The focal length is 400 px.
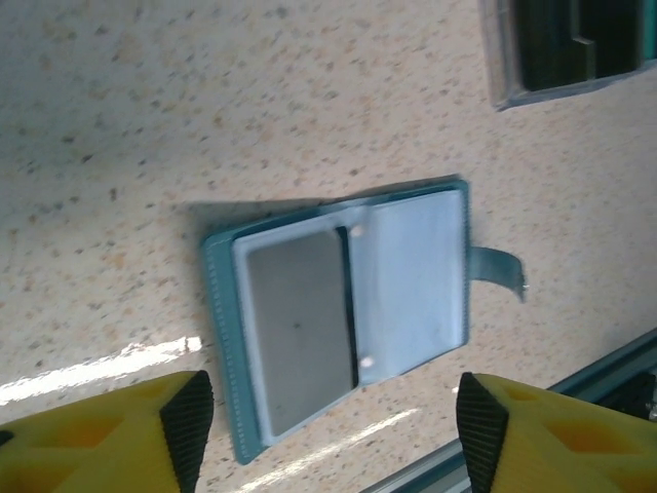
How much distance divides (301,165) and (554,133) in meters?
0.196

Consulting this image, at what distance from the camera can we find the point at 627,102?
1.030ft

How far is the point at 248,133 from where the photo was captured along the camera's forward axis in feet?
0.535

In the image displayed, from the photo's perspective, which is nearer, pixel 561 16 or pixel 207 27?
pixel 207 27

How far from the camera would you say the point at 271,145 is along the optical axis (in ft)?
0.555

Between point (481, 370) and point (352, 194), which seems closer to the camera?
point (352, 194)

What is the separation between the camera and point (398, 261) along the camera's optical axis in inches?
8.14

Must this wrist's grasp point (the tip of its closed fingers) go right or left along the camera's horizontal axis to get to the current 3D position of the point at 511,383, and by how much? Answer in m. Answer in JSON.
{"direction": "right", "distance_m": 0.037}

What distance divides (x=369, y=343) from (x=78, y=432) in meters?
0.150

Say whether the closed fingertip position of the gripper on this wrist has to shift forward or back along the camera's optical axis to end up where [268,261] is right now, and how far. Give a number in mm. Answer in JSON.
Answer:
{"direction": "forward", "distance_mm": 68}

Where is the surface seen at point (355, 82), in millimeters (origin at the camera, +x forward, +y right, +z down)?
(184, 13, -75)

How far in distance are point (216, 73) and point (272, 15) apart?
0.034 m

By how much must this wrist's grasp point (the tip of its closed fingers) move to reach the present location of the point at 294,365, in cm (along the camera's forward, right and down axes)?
(8.5, -1.7, 1.9)

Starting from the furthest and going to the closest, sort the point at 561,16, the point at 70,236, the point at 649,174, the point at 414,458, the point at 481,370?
the point at 649,174
the point at 481,370
the point at 414,458
the point at 561,16
the point at 70,236

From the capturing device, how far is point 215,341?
173 mm

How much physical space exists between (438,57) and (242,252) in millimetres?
145

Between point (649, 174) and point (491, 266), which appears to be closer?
point (491, 266)

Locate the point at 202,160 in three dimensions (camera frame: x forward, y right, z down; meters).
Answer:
(0.156, -0.049, -0.033)

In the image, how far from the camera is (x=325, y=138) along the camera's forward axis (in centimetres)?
18.2

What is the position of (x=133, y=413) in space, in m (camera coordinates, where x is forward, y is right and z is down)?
(0.069, -0.034, 0.029)

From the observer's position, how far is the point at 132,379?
15.8 cm

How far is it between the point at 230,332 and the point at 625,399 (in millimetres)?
445

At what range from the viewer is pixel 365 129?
7.56 inches

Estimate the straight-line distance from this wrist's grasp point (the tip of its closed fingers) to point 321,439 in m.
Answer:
0.141

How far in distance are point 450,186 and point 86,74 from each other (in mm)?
175

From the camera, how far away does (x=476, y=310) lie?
26.4 cm

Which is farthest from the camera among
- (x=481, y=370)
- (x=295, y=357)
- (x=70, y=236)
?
(x=481, y=370)
